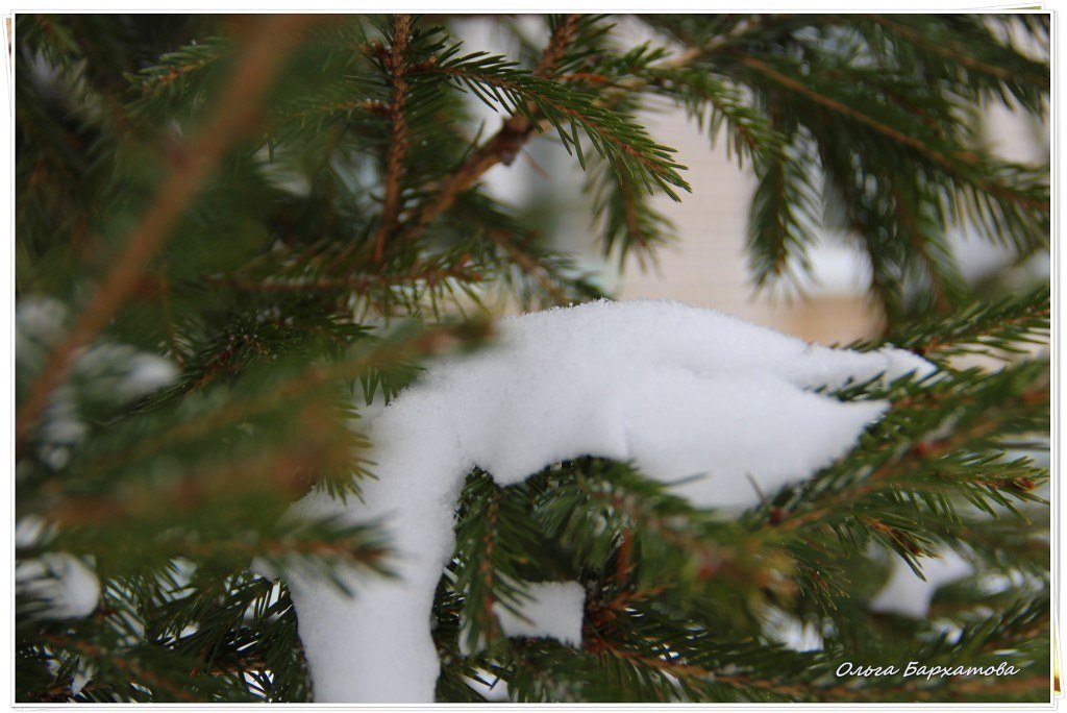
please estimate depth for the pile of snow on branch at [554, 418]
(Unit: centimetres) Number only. 28.3
